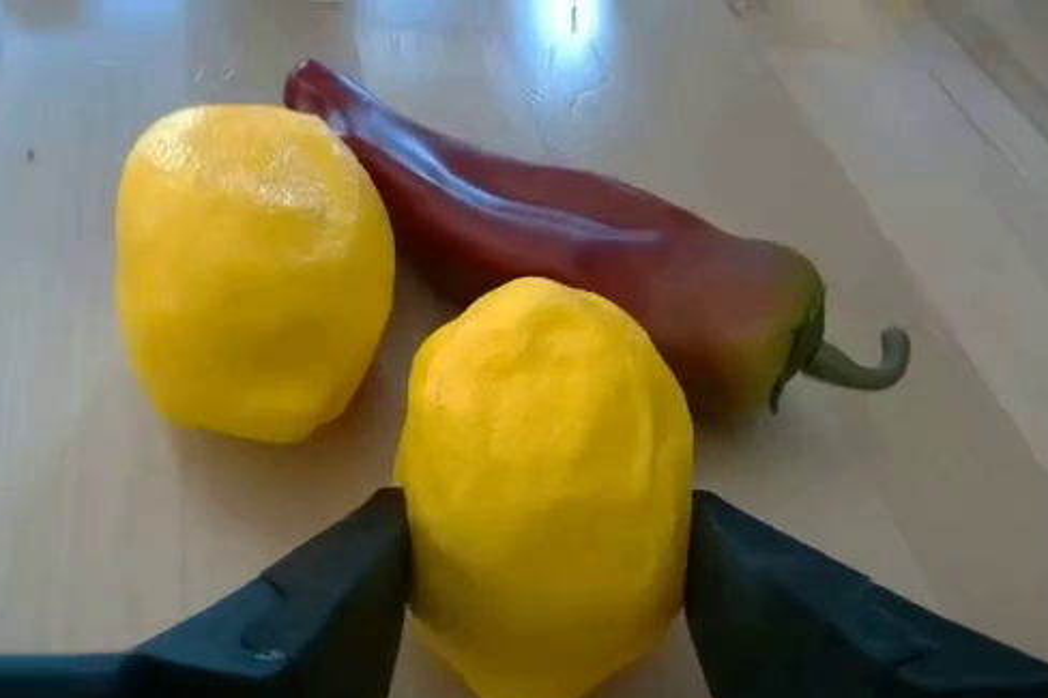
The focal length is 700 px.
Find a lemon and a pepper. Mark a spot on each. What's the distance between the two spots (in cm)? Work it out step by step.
Lemon: at (250, 224), depth ≈ 10.5 cm
Pepper: at (503, 217), depth ≈ 13.6 cm
Gap in the image plane ≈ 4.0 cm
Depth gap = 13.6 − 10.5 = 3.1 cm
Total distance = √(gap in the image plane² + depth gap²) = √(4.0² + 3.1²) = 5.1 cm
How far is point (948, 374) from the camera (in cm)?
17.3
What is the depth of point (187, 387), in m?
0.110
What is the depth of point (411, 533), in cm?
9.3
